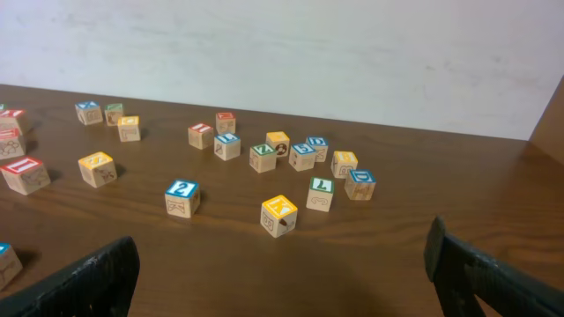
**Question:** Could you work out the distance between the surface at <236, 145> and the yellow cube at pixel <278, 214>?
A. 0.169 m B. 0.040 m C. 0.082 m D. 0.019 m
**Answer:** A.

**Question:** Could you work out the distance between the surface at <342, 165> and the surface at <183, 158>?
A. 1.153 m B. 0.241 m C. 0.527 m
**Answer:** B.

**Question:** Could you work out the distance between the surface at <411, 109> and the surface at <378, 246>?
A. 0.093 m B. 0.045 m C. 0.392 m D. 0.191 m
**Answer:** C.

**Question:** Could you work out the distance between the surface at <191, 125> and the surface at <246, 154>?
A. 0.142 m B. 0.255 m C. 0.079 m D. 0.459 m
**Answer:** A.

**Question:** Tell me whether the surface at <191, 125> is closer to the camera than the yellow cube at pixel <278, 214>.
A. No B. Yes
**Answer:** A.

**Question:** What's the camera's distance to the surface at <246, 154>?
A. 0.465 m B. 0.699 m
**Answer:** A.

**Question:** Which has more distance from the camera: the surface at <183, 158> or the surface at <378, 246>?
A. the surface at <183, 158> B. the surface at <378, 246>
**Answer:** A.

**Question:** Need to know if the surface at <342, 165> is further from the camera than the surface at <411, 109>.
A. Yes B. No
**Answer:** B.

